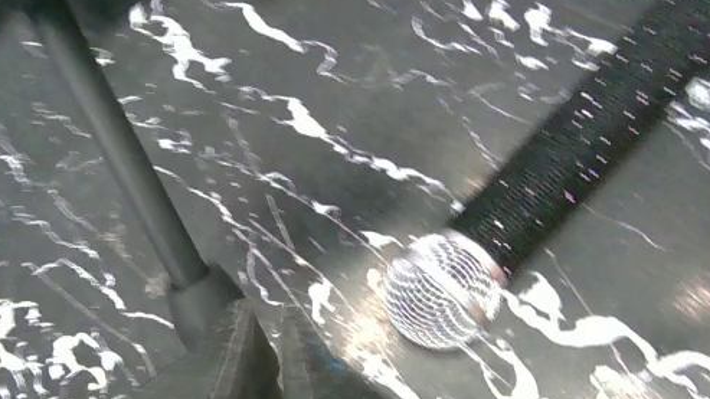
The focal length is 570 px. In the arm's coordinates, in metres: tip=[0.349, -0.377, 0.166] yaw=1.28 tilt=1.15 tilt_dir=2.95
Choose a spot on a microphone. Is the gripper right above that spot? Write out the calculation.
Microphone: at (448, 280)
Spot straight below the gripper: (331, 358)
Offset right in the picture ≈ 0.055 m
Offset up in the picture ≈ 0.028 m
Picture right, in the arm's axes = (cos(yaw), sin(yaw)) = (cos(1.28), sin(1.28)) = (0.287, 0.958)
Picture up, in the arm's axes = (-sin(yaw), cos(yaw)) = (-0.958, 0.287)
Move = offset right × picture right + offset up × picture up = 0.055 × (0.287, 0.958) + 0.028 × (-0.958, 0.287) = (-0.011, 0.061) m
Goal = tip + move = (0.349, -0.377) + (-0.011, 0.061) = (0.338, -0.316) m
Length of the move = √((-0.011)² + 0.061²) = 0.062 m
Lined up (within 0.02 m)? 0.062 ≥ 0.02, so no
